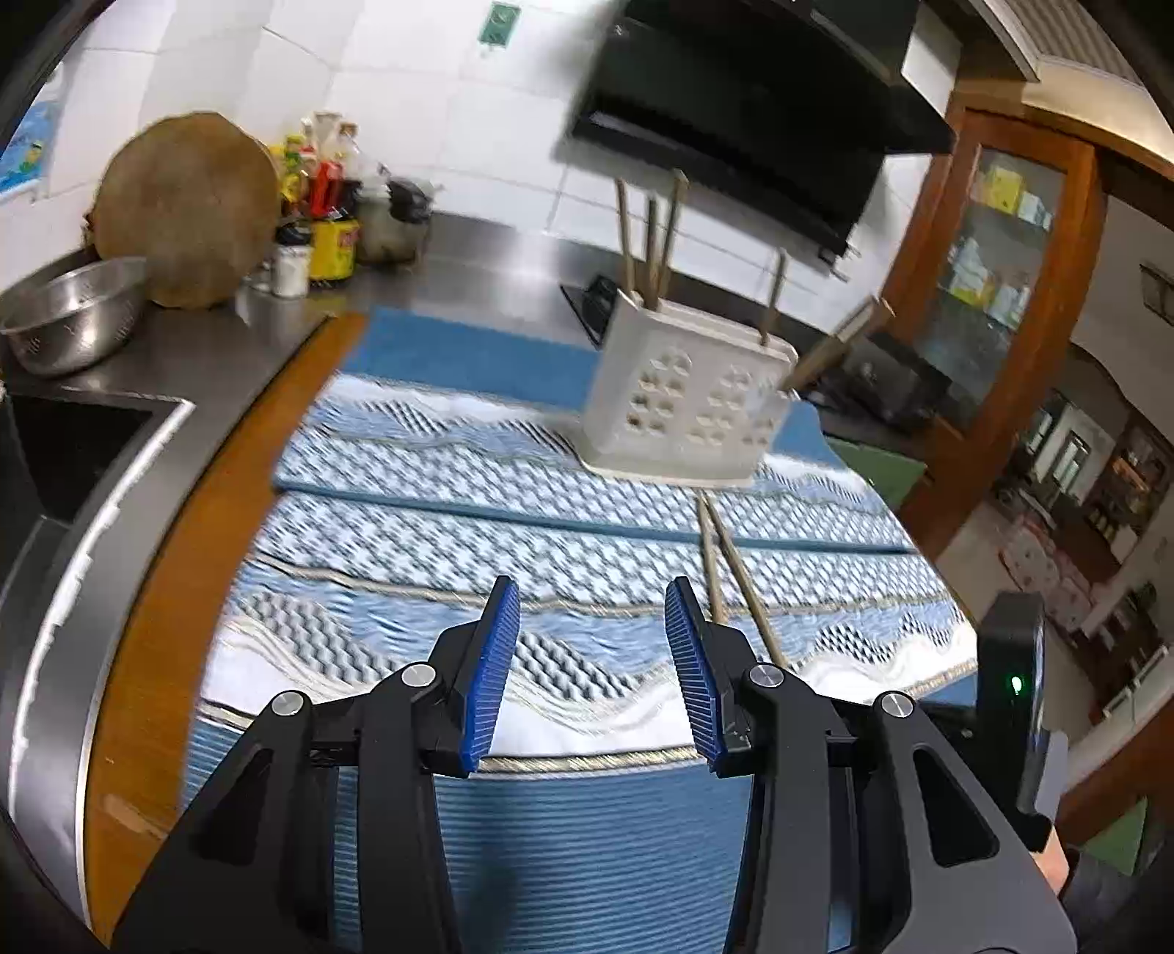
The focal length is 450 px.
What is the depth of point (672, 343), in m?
0.320
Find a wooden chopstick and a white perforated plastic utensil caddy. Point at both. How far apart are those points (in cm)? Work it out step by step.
Wooden chopstick: at (731, 555), depth: about 34.6 cm
White perforated plastic utensil caddy: at (687, 402), depth: about 35.7 cm
Difference in the image plane: about 12.7 cm
Depth difference = 35.7 - 34.6 = 1.1 cm
Straight-line distance = sqrt(difference in the image plane^2 + depth difference^2) = sqrt(12.7^2 + 1.1^2) = 12.7 cm
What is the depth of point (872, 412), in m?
1.108
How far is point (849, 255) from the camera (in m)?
1.203
